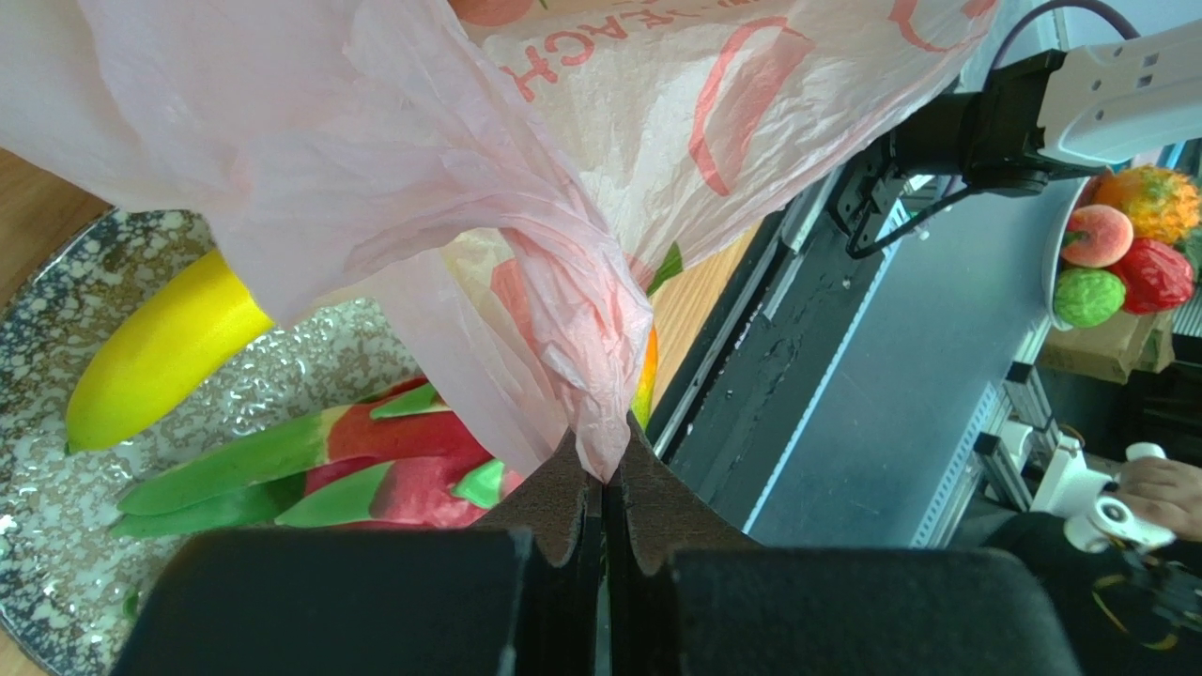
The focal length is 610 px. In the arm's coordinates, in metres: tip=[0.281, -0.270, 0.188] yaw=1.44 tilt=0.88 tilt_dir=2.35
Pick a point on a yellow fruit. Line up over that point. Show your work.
Yellow fruit: pixel (198, 320)
Where the gripper would land: (391, 316)
Gap right in the picture ≈ -0.076 m
Gap up in the picture ≈ 0.011 m
Picture right, in the arm's axes = (cos(yaw), sin(yaw)) = (cos(1.44), sin(1.44)) = (0.130, 0.991)
Picture up, in the arm's axes = (-sin(yaw), cos(yaw)) = (-0.991, 0.130)
Move = gap right × picture right + gap up × picture up = -0.076 × (0.130, 0.991) + 0.011 × (-0.991, 0.130) = (-0.021, -0.074) m
Target = tip + move = (0.281, -0.270) + (-0.021, -0.074) = (0.260, -0.344) m
Distance to move = √((-0.021)² + (-0.074)²) = 0.077 m
Lined up before the move (within 0.02 m)? 0.077 ≥ 0.02, so no
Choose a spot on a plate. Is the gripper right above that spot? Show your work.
Plate: pixel (77, 571)
Where the gripper would land: (391, 316)
Gap right in the picture ≈ -0.124 m
Gap up in the picture ≈ -0.085 m
Picture right, in the arm's axes = (cos(yaw), sin(yaw)) = (cos(1.44), sin(1.44)) = (0.130, 0.991)
Picture up, in the arm's axes = (-sin(yaw), cos(yaw)) = (-0.991, 0.130)
Move = gap right × picture right + gap up × picture up = -0.124 × (0.130, 0.991) + (-0.085) × (-0.991, 0.130) = (0.068, -0.134) m
Target = tip + move = (0.281, -0.270) + (0.068, -0.134) = (0.349, -0.404) m
Distance to move = √(0.068² + (-0.134)²) = 0.150 m
Lined up (within 0.02 m)? 0.150 ≥ 0.02, so no
